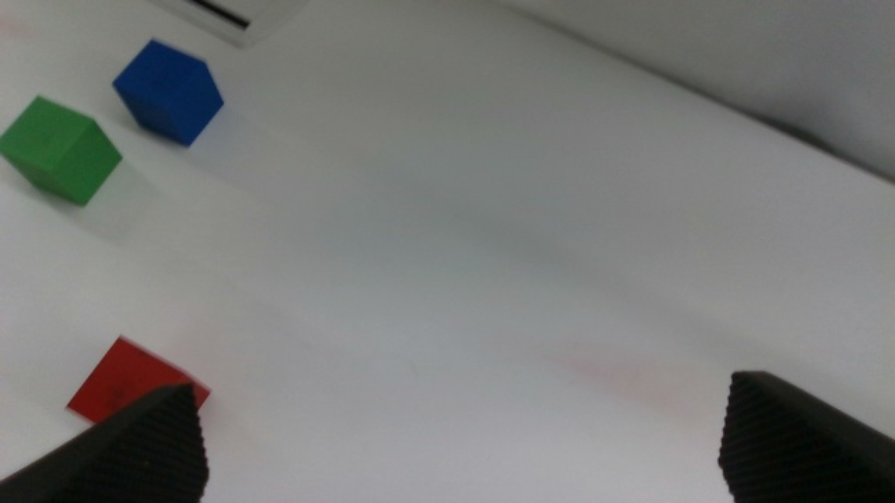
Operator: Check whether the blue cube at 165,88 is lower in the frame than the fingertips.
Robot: No.
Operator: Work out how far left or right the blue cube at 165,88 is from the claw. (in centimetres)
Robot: Best guess: 21.6 centimetres to the left.
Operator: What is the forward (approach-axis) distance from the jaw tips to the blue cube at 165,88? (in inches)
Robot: It's 15.0 inches.
